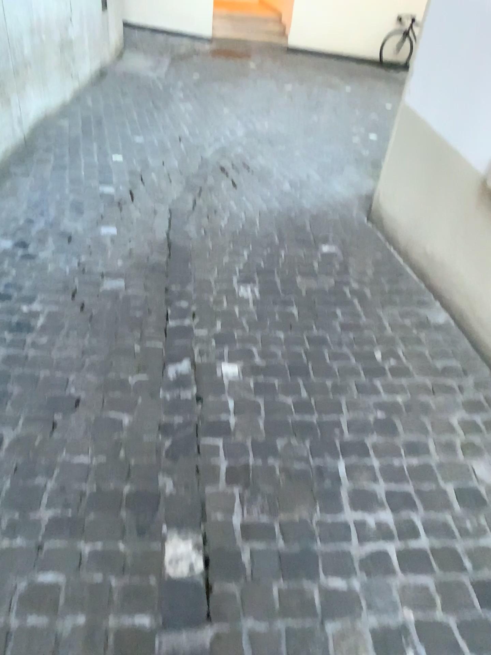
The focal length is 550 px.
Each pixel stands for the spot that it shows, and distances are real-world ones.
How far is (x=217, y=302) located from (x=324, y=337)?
22.0 inches

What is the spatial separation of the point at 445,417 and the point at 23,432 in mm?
1481

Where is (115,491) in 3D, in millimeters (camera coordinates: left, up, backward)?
(383, -505, -1614)

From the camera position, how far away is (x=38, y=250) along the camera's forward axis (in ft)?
9.58

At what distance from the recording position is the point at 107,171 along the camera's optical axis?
4.21 meters

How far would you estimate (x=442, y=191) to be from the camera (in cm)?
260

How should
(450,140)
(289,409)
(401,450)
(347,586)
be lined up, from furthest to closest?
1. (450,140)
2. (289,409)
3. (401,450)
4. (347,586)

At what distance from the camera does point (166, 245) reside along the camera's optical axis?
318 cm

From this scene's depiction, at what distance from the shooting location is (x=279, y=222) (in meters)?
3.63

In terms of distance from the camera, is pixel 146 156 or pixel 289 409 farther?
pixel 146 156

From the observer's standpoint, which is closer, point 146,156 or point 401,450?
point 401,450

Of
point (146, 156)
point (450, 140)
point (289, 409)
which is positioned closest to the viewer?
point (289, 409)

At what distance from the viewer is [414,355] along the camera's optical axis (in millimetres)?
2348

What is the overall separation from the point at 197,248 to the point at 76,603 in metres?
2.17

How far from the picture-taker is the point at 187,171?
4473 millimetres

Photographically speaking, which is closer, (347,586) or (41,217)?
(347,586)

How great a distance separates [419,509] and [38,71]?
4238mm

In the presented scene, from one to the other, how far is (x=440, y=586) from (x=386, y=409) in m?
0.71

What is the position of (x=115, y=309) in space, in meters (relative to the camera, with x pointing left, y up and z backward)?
(0.59, 0.05, -2.50)

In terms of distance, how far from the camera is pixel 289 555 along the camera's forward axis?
1.48 m

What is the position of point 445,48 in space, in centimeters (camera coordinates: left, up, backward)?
(-96, 130, -261)

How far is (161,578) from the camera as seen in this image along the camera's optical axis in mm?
1390

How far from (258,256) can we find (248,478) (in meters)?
1.67
